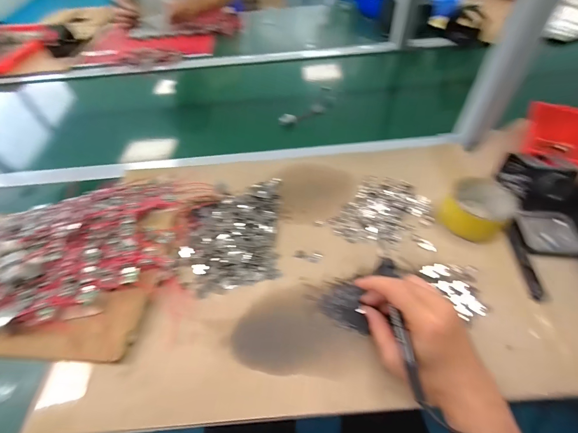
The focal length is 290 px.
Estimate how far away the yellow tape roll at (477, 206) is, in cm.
42.8
